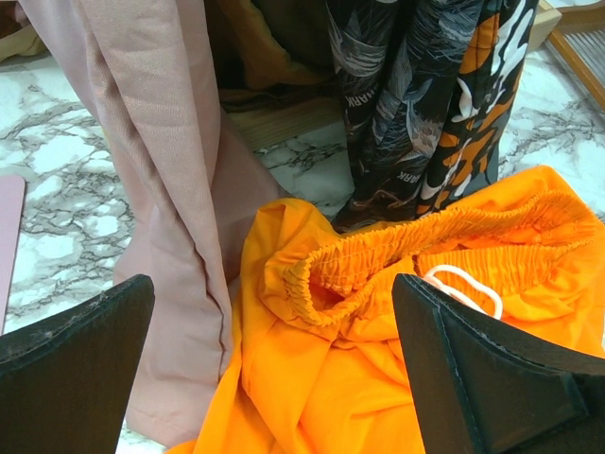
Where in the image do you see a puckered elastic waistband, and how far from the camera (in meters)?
(420, 241), 0.312 meters

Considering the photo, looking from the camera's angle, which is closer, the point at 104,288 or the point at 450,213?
the point at 450,213

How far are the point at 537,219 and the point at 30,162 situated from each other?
1.535ft

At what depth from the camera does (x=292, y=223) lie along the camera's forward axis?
12.41 inches

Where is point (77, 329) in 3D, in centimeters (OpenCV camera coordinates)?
(-5.2, 2.4, 9.3)

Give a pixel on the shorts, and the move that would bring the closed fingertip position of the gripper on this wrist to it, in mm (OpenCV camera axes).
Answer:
(382, 378), offset (68, 91, 150)

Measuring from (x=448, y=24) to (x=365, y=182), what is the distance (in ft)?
0.423

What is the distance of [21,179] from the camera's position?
0.379m

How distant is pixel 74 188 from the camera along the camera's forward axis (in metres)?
0.382

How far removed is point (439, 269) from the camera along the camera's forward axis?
12.51 inches

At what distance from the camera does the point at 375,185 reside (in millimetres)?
300

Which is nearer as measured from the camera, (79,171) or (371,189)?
(371,189)

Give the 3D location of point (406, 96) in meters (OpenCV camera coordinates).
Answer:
(0.059, -0.074, 0.231)

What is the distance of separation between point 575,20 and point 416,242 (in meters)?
0.495

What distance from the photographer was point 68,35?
0.139 meters

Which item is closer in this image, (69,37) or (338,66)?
(69,37)

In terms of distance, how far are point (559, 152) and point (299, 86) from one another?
33.0cm

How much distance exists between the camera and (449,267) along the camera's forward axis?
1.029 ft

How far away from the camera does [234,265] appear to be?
355mm
